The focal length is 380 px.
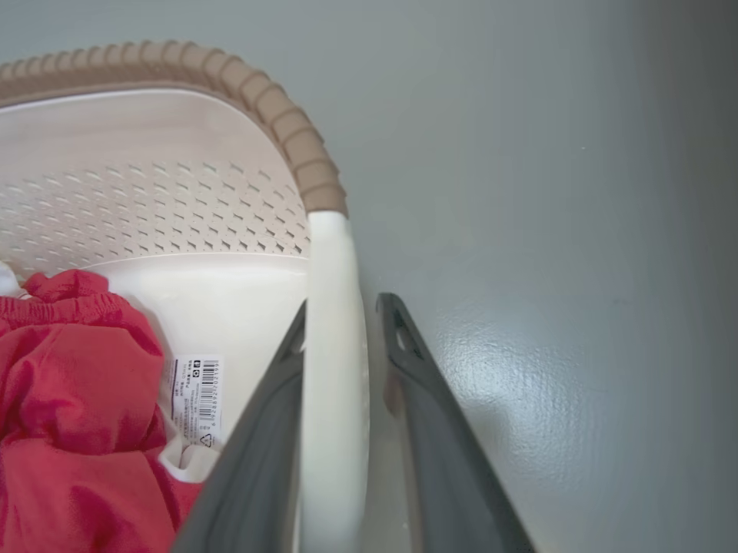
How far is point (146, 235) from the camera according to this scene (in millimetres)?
219

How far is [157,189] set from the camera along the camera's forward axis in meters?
0.18

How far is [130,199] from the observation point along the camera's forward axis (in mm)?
194

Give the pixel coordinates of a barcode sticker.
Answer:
[197, 399]

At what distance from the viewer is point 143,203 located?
7.75 inches
